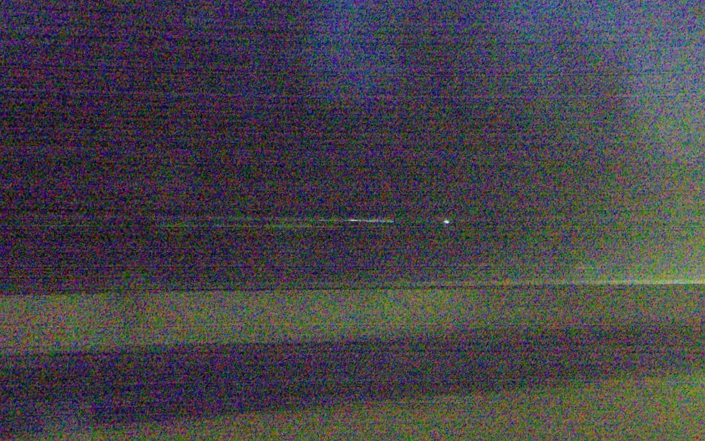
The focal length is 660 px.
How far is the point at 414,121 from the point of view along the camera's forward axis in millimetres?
37832

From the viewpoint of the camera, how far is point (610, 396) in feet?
11.7

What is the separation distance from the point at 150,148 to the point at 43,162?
4.17 m

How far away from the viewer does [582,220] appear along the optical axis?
44.3 meters

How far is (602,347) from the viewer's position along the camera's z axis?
19.0ft

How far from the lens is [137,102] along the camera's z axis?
31489 mm

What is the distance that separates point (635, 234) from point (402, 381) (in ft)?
149

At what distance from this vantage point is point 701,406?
3856mm

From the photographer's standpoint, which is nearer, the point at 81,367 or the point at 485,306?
the point at 81,367

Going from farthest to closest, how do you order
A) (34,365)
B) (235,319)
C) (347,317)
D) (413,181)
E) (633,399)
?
(413,181)
(347,317)
(235,319)
(34,365)
(633,399)

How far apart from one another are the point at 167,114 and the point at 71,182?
4.99 meters

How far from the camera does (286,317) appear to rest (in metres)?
4.82

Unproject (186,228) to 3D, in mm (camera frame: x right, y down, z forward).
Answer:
(-7868, 442, 33574)

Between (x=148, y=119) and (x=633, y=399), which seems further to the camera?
(x=148, y=119)

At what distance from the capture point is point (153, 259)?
1092 inches

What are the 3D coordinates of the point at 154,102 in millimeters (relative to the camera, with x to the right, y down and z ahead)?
(-8942, -5204, 32556)

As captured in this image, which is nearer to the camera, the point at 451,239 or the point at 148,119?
the point at 148,119

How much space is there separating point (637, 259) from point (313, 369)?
121 ft

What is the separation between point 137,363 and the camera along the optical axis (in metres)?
4.42

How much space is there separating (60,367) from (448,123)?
34139 millimetres

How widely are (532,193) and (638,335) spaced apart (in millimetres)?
32854

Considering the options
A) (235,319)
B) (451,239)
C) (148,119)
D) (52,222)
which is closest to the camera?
(235,319)

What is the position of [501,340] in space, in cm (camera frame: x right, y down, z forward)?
(126, 97, 546)
